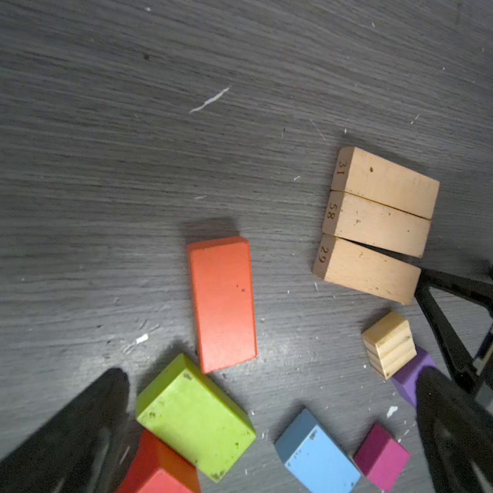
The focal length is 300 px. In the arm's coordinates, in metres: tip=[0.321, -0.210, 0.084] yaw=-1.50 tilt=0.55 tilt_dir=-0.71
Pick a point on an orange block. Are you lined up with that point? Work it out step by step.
Orange block: pixel (220, 259)
Where the gripper would land: (216, 317)
Gap right in the picture ~ 0.002 m
Gap up in the picture ~ 0.028 m
Picture right, in the arm's axes = (cos(yaw), sin(yaw)) = (cos(-1.50), sin(-1.50)) = (0.071, -0.997)
Picture up, in the arm's axes = (-sin(yaw), cos(yaw)) = (0.997, 0.071)
Move = gap right * picture right + gap up * picture up = 0.002 * (0.071, -0.997) + 0.028 * (0.997, 0.071) = (0.028, 0.000) m
Goal = tip + move = (0.321, -0.210) + (0.028, 0.000) = (0.349, -0.210) m
Distance to move = sqrt(0.028**2 + 0.000**2) = 0.028 m
Lined up (within 0.02 m)? 0.028 >= 0.02, so no
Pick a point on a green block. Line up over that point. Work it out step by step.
Green block: pixel (184, 409)
Where the gripper would land: (216, 317)
Gap right in the picture ~ -0.016 m
Gap up in the picture ~ -0.041 m
Picture right, in the arm's axes = (cos(yaw), sin(yaw)) = (cos(-1.50), sin(-1.50)) = (0.071, -0.997)
Picture up, in the arm's axes = (-sin(yaw), cos(yaw)) = (0.997, 0.071)
Move = gap right * picture right + gap up * picture up = -0.016 * (0.071, -0.997) + (-0.041) * (0.997, 0.071) = (-0.042, 0.013) m
Goal = tip + move = (0.321, -0.210) + (-0.042, 0.013) = (0.279, -0.197) m
Distance to move = sqrt((-0.042)**2 + 0.013**2) = 0.044 m
Lined up before the move (within 0.02 m)? 0.044 >= 0.02, so no
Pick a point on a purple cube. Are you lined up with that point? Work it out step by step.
Purple cube: pixel (380, 459)
Where the gripper would land: (216, 317)
Gap right in the picture ~ 0.114 m
Gap up in the picture ~ -0.114 m
Picture right, in the arm's axes = (cos(yaw), sin(yaw)) = (cos(-1.50), sin(-1.50)) = (0.071, -0.997)
Picture up, in the arm's axes = (-sin(yaw), cos(yaw)) = (0.997, 0.071)
Move = gap right * picture right + gap up * picture up = 0.114 * (0.071, -0.997) + (-0.114) * (0.997, 0.071) = (-0.106, -0.122) m
Goal = tip + move = (0.321, -0.210) + (-0.106, -0.122) = (0.215, -0.332) m
Distance to move = sqrt((-0.106)**2 + (-0.122)**2) = 0.162 m
Lined up (within 0.02 m)? 0.162 >= 0.02, so no
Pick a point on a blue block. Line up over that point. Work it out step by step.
Blue block: pixel (312, 455)
Where the gripper would land: (216, 317)
Gap right in the picture ~ 0.059 m
Gap up in the picture ~ -0.091 m
Picture right, in the arm's axes = (cos(yaw), sin(yaw)) = (cos(-1.50), sin(-1.50)) = (0.071, -0.997)
Picture up, in the arm's axes = (-sin(yaw), cos(yaw)) = (0.997, 0.071)
Move = gap right * picture right + gap up * picture up = 0.059 * (0.071, -0.997) + (-0.091) * (0.997, 0.071) = (-0.087, -0.065) m
Goal = tip + move = (0.321, -0.210) + (-0.087, -0.065) = (0.234, -0.275) m
Distance to move = sqrt((-0.087)**2 + (-0.065)**2) = 0.109 m
Lined up before the move (within 0.02 m)? 0.109 >= 0.02, so no
